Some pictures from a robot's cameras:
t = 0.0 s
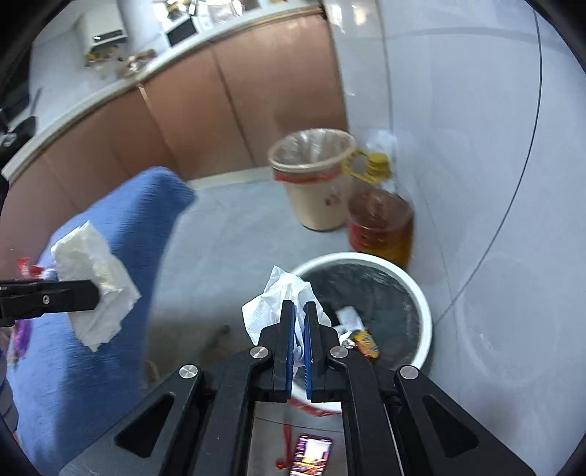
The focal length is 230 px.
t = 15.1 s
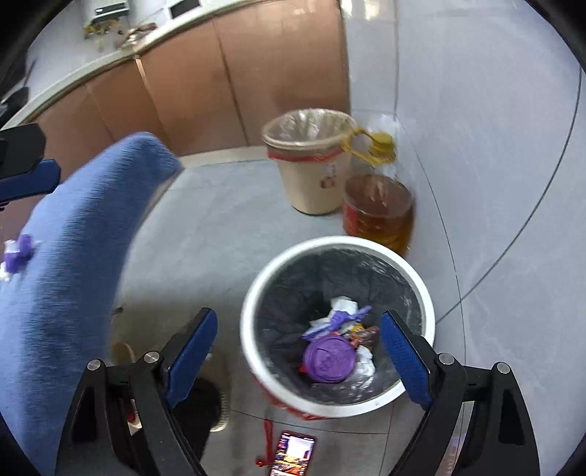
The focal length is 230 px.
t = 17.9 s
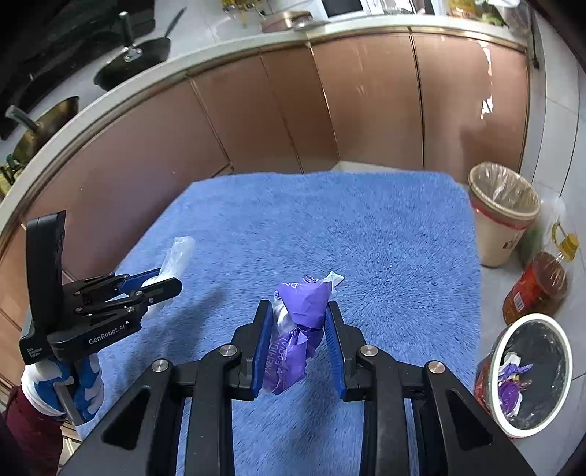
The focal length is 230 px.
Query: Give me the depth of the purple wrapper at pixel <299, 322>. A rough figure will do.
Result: Around 11 cm.
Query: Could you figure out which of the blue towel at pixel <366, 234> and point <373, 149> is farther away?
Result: I'd go with point <373, 149>.
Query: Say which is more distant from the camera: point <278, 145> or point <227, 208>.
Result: Point <278, 145> is the farther one.
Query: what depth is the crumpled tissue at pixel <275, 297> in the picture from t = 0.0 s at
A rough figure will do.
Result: I'd say 14 cm.
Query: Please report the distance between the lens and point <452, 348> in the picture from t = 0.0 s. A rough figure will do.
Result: About 22 cm.
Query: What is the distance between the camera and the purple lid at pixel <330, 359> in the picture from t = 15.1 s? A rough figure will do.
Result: It's roughly 32 cm from the lens.
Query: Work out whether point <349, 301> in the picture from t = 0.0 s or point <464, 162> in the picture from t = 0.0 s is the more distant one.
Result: The more distant is point <349, 301> in the picture from t = 0.0 s.
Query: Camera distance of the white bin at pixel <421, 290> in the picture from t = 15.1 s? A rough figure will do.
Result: 27 cm or so.
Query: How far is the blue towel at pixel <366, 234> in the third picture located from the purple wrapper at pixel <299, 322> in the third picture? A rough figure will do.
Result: Close to 16 cm.
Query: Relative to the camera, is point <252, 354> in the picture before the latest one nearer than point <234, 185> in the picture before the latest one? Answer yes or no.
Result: yes
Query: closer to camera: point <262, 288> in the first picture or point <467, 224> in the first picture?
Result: Point <467, 224> in the first picture, it seems.
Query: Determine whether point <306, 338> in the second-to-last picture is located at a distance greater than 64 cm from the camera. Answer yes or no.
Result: no
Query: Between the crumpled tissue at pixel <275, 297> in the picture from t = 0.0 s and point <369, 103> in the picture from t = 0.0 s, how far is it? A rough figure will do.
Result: Looks like 68 cm.
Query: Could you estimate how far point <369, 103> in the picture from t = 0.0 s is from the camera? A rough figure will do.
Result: 56 cm or so.
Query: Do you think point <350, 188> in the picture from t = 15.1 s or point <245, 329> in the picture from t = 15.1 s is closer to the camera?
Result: Point <245, 329> in the picture from t = 15.1 s is nearer the lens.
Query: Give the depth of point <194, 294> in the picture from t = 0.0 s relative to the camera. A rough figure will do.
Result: The camera is 73 cm from point <194, 294> in the picture from t = 0.0 s.
